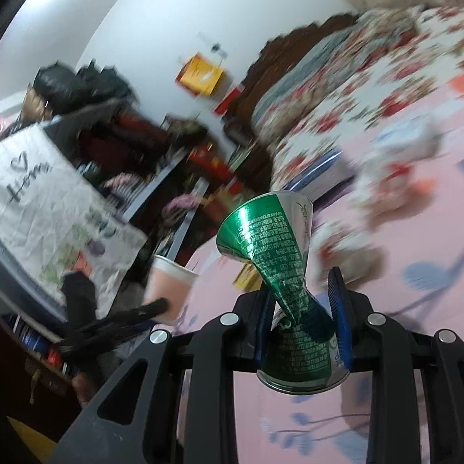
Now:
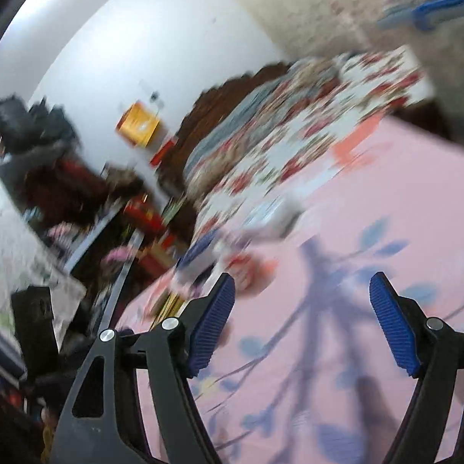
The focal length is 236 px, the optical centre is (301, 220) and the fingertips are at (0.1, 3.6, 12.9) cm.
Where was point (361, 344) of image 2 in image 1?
out of view
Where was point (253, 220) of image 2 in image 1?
[392, 138]
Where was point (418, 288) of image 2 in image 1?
out of view
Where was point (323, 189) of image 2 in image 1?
[461, 115]
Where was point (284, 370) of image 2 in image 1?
out of view
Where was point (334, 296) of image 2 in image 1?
out of view
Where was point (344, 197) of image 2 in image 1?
out of view
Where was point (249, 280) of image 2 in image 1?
[407, 197]
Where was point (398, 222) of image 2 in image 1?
out of view
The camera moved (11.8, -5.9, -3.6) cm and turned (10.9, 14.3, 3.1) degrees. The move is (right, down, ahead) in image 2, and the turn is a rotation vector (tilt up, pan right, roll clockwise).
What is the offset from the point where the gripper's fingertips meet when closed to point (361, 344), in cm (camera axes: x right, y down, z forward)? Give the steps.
In image 1: out of view, so can't triangulate
Depth ≈ 15.9 cm
Right of the camera ≈ 4.6 cm
Down from the camera ≈ 9.6 cm
From the fingertips = (right, down, depth) − fingertips = (4.6, 9.6, 15.9) − (0.1, 3.6, 12.9) = (4.5, 6.0, 3.0) cm
Is that point where the fingertips would close? no
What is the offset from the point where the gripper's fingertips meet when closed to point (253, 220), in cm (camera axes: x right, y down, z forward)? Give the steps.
In image 1: (392, 138)
Lens distortion: too large to triangulate
Depth ≈ 36.6 cm
Right of the camera ≈ -7.6 cm
Down from the camera ≈ 0.0 cm
From the fingertips = (right, down, depth) − fingertips = (-7.6, 0.0, 36.6) − (0.1, 3.6, 12.9) = (-7.7, -3.6, 23.7) cm
Is that point where the fingertips would close? no
